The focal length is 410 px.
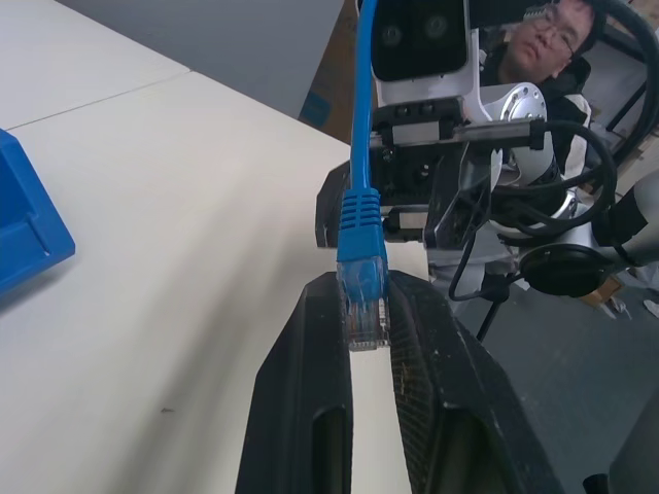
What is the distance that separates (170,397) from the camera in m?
0.215

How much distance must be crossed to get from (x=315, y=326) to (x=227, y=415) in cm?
17.7

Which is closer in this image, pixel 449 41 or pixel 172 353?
pixel 449 41

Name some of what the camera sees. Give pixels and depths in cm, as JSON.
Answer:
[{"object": "bin", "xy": [26, 220], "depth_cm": 20.3}, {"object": "person", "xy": [535, 42], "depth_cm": 94.8}]

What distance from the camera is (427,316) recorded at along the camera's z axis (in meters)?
0.075

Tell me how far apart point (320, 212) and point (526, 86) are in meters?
0.238

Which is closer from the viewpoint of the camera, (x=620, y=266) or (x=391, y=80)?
(x=391, y=80)

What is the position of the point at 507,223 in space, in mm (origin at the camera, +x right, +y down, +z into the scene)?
(139, -20, 318)

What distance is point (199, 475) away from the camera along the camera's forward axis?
0.636ft

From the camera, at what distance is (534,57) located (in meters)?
0.957

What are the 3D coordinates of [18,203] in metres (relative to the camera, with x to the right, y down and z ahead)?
(-0.158, -0.023, 0.203)

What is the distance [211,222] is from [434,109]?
0.733 feet

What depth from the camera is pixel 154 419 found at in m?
0.203

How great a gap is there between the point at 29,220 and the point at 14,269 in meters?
0.025

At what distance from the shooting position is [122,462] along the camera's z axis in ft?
0.598

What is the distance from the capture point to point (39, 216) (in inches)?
8.14

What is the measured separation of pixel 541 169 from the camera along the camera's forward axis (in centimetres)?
31.8

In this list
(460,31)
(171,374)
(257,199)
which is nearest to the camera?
(460,31)
